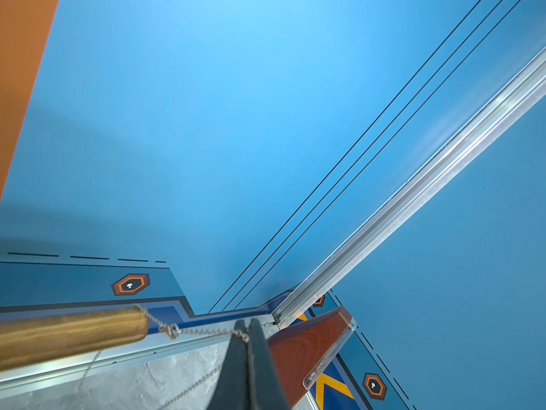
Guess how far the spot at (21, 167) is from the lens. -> 14.1 cm
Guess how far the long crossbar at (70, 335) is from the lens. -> 9.4 cm
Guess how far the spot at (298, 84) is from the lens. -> 22.2 cm
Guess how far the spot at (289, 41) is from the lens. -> 19.0 cm
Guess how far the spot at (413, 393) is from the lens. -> 47.5 cm
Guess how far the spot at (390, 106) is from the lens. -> 32.7 cm
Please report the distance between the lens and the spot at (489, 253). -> 45.8 cm
